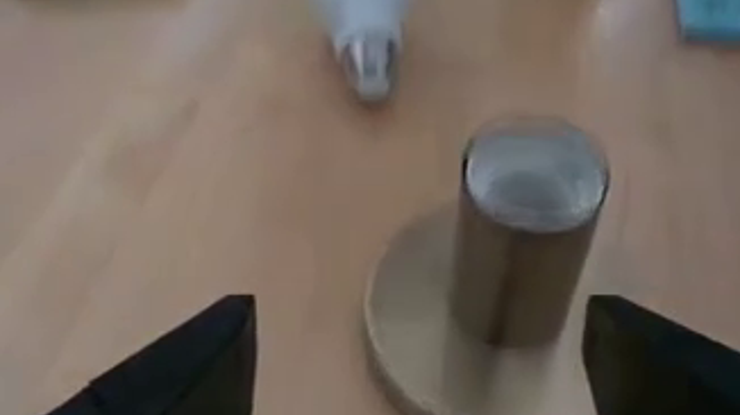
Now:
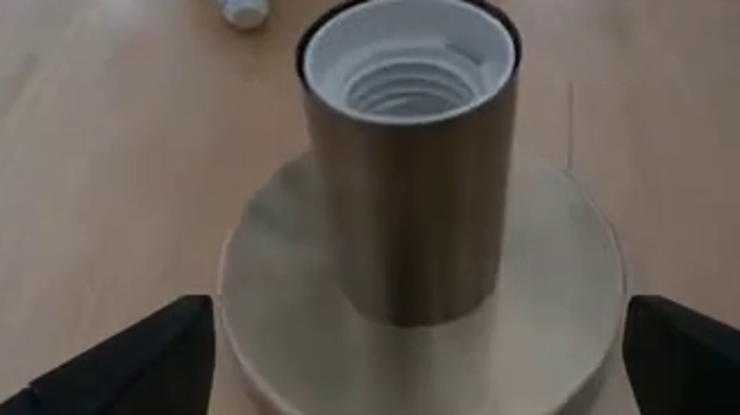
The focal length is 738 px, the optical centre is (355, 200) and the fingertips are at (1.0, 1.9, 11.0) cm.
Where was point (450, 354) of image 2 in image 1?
[525, 370]
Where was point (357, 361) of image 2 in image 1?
[460, 367]
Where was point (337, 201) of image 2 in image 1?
[462, 260]
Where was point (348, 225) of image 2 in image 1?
[467, 276]
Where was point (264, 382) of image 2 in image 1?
[396, 376]
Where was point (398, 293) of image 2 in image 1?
[496, 325]
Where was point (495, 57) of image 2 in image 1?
[588, 177]
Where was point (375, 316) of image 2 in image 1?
[476, 337]
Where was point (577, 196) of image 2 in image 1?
[622, 260]
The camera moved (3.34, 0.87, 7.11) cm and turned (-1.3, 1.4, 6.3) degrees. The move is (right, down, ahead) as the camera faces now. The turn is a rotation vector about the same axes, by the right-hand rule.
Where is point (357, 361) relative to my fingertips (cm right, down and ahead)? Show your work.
Same point in image 1: (460, 367)
Lens distortion: small
Without the rotation = (460, 367) rotated by (1.3, -1.4, -6.3) degrees = (458, 338)
Parallax in x = 458 − 357 = 101 px
Pixels from centre = 458 − 355 = 103 px
Depth = (focal length × move right − pixels from centre × move ahead) ÷ parallax = (738 × 3.34 − 103 × 7.11) ÷ 101 = (2464.92 − 732.33) ÷ 101 = 1732.59 ÷ 101 = 17.2 cm
Right of the camera = (x − centre x) × depth ÷ focal length = (357 − 355) × 17.2 ÷ 738 = 0.0 cm
Down from the camera = (y − centre y) × depth ÷ focal length = (361 − 200) × 17.2 ÷ 738 = 3.8 cm
Offset = (right, down, depth) − fingertips = (0.0, 3.8, 17.2) − (1.0, 1.9, 11.0) = (-1.0, 1.9, 6.2) cm
Between the fingers? no
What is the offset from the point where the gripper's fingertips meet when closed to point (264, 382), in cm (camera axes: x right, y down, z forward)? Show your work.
Same point in image 1: (396, 376)
Lens distortion: small
Without the rotation = (396, 376) rotated by (1.3, -1.4, -6.3) degrees = (396, 354)
Parallax in x = 396 − 264 = 132 px
Pixels from centre = 396 − 355 = 41 px
Depth = (focal length × move right − pixels from centre × move ahead) ÷ parallax = (738 × 3.34 − 41 × 7.11) ÷ 132 = (2464.92 − 291.51) ÷ 132 = 2173.41 ÷ 132 = 16.5 cm
Right of the camera = (x − centre x) × depth ÷ focal length = (264 − 355) × 16.5 ÷ 738 = -2.0 cm
Down from the camera = (y − centre y) × depth ÷ focal length = (382 − 200) × 16.5 ÷ 738 = 4.1 cm
Offset = (right, down, depth) − fingertips = (-2.0, 4.1, 16.5) − (1.0, 1.9, 11.0) = (-3.0, 2.2, 5.5) cm
Between the fingers? no
